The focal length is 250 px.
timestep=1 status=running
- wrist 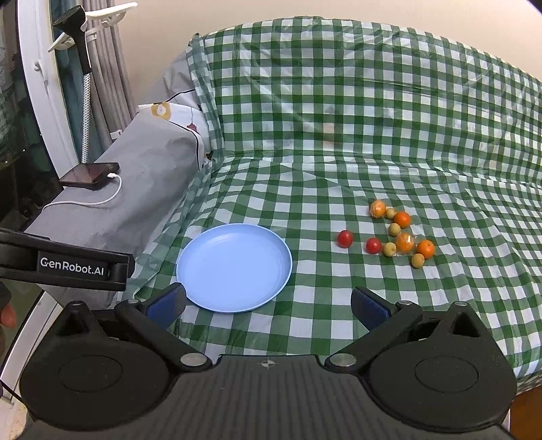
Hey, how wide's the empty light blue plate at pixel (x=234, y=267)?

approx. 20 centimetres

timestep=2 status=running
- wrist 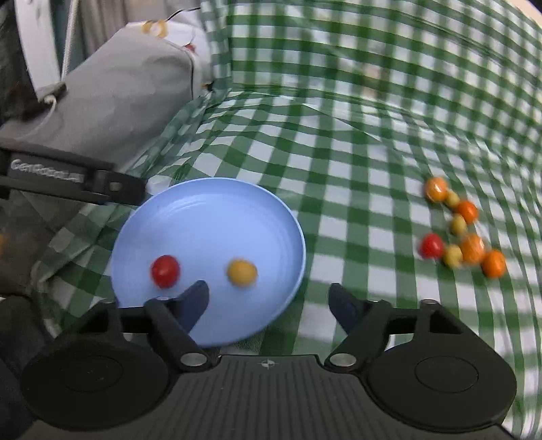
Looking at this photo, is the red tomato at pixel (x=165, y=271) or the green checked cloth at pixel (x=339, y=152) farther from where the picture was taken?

the green checked cloth

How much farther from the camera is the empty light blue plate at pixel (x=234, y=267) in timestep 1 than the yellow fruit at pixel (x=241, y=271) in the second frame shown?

22 centimetres

